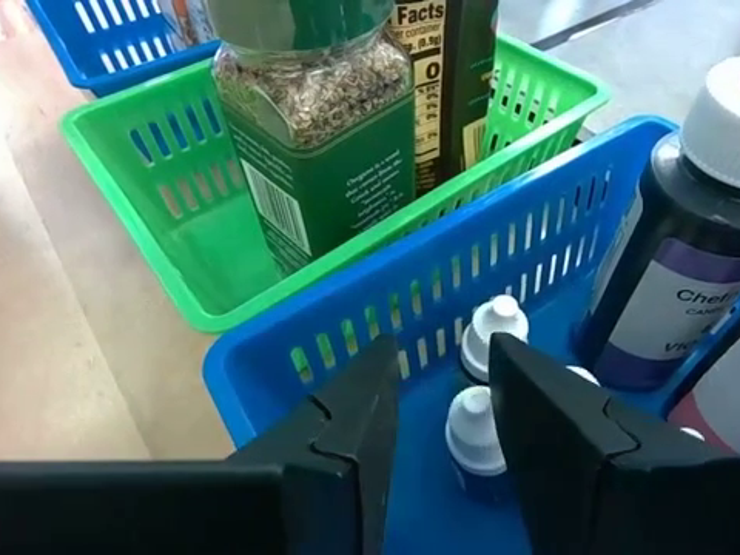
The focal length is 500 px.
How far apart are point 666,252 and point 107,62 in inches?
11.15

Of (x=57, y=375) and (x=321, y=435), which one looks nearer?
(x=321, y=435)

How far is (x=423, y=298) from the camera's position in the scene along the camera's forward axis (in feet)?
0.45

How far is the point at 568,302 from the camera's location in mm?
176

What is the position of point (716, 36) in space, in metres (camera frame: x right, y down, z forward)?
(1.413, -0.986, 1.926)

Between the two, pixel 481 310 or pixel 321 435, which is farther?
pixel 481 310

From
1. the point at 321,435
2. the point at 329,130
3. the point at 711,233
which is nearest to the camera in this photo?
the point at 321,435

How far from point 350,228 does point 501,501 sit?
89 millimetres

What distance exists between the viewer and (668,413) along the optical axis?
0.468 feet

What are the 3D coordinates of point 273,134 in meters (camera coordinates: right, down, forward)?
(-0.024, -0.036, 0.127)

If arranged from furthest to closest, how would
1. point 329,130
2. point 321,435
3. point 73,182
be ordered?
point 73,182
point 329,130
point 321,435

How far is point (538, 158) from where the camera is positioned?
15.9 cm

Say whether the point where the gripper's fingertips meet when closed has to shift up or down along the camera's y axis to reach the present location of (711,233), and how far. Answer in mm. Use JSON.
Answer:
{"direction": "up", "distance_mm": 27}

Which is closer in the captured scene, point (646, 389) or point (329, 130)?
point (329, 130)

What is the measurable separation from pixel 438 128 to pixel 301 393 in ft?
0.33

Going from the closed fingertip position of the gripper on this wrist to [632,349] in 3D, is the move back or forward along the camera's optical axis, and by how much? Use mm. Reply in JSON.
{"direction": "forward", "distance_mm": 28}

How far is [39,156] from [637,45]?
2.25m

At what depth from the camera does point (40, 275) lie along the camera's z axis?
206 millimetres

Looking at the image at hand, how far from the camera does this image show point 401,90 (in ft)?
0.43

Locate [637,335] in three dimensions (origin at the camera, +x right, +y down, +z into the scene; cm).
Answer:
(7.3, 1.6, 13.2)

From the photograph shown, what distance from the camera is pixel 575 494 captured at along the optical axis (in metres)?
0.07

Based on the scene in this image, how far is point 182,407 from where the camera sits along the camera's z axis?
166mm

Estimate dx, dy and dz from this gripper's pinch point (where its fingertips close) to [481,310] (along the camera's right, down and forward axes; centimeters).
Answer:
(1.0, -0.9, 1.9)

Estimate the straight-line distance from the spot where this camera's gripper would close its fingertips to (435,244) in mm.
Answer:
33

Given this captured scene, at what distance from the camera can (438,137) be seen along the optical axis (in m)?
0.17

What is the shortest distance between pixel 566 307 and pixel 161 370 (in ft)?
0.47

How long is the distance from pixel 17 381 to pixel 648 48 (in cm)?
231.2
